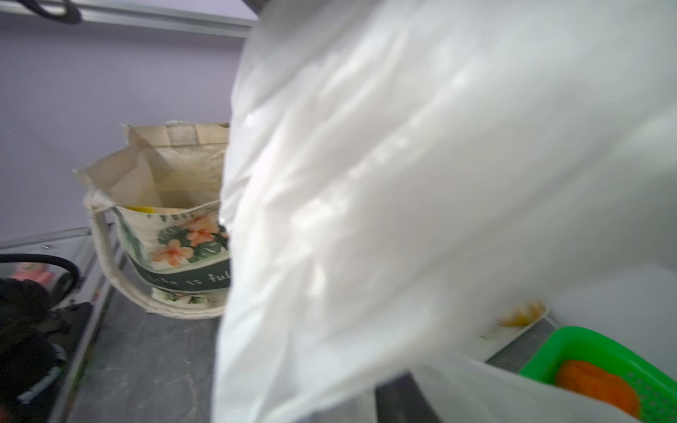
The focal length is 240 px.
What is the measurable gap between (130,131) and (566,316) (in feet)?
2.528

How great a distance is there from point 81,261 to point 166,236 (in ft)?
1.270

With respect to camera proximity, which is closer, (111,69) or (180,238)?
(180,238)

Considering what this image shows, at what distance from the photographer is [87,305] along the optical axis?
38.3cm

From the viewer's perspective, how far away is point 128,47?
407mm

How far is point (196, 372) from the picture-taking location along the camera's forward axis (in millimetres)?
325

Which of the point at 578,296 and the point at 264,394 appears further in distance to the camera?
the point at 578,296

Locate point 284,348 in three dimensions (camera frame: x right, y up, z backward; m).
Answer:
(-0.016, -0.037, -0.065)

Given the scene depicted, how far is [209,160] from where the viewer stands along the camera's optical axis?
0.394 meters

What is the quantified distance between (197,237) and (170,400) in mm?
201

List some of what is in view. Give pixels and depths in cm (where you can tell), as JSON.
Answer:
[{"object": "cream tote", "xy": [175, 234], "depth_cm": 25.7}, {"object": "bag", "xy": [421, 183]}]

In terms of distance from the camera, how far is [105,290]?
415 mm

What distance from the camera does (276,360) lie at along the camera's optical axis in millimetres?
64

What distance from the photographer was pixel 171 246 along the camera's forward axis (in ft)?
0.883

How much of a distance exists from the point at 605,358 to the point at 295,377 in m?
0.437

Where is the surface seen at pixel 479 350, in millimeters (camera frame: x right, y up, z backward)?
(213, -213, -368)

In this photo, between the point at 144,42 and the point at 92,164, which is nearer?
the point at 92,164

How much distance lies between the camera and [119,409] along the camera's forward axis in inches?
11.37
